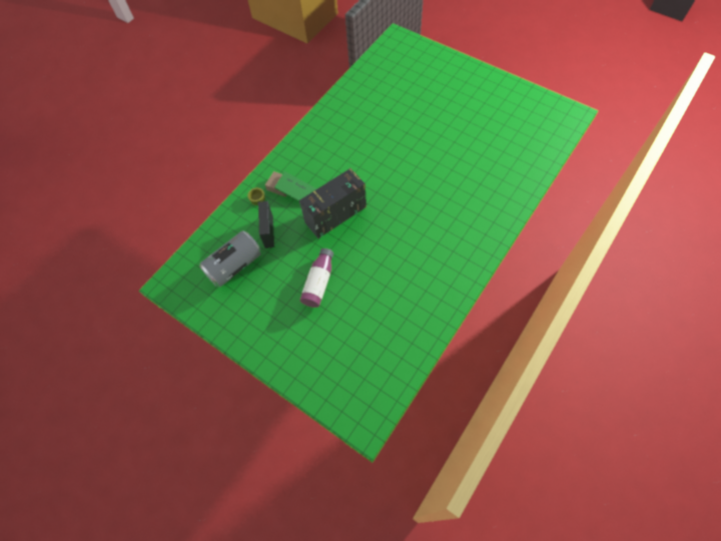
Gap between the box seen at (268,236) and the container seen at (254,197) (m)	0.035m
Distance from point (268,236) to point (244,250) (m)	0.062m
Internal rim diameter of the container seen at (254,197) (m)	0.032m
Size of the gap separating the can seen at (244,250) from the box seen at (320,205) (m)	0.122m
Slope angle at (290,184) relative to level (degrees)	18°
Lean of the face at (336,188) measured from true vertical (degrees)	90°
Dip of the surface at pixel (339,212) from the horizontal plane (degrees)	90°
